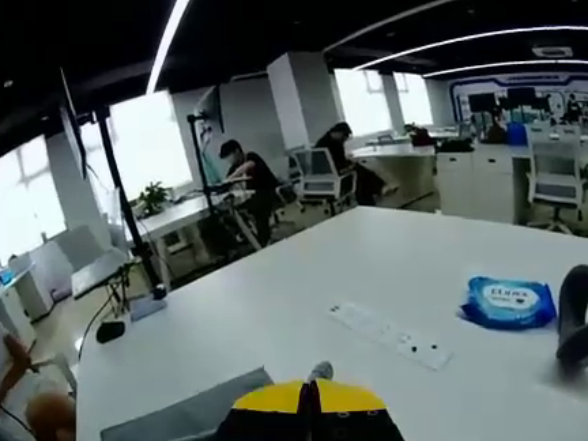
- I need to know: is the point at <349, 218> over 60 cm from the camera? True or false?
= true
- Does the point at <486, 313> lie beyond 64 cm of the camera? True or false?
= false
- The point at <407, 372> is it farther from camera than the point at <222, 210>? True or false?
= false
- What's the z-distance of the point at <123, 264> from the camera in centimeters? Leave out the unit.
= 84.7
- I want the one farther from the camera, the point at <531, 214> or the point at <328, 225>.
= point at <531, 214>
